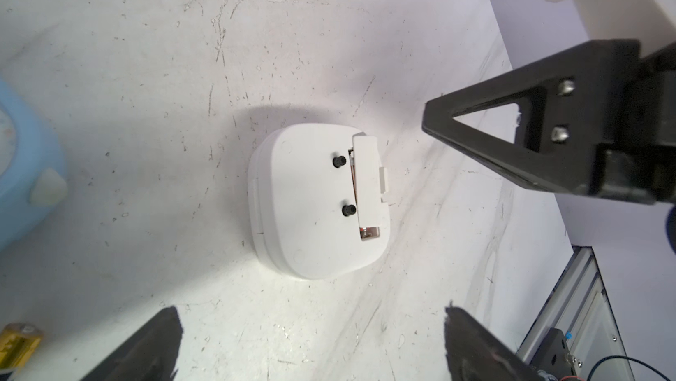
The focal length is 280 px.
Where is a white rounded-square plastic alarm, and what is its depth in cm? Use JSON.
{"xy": [317, 176], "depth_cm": 17.0}
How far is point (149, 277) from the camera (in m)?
0.148
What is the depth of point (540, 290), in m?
0.372
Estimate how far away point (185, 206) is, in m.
0.164
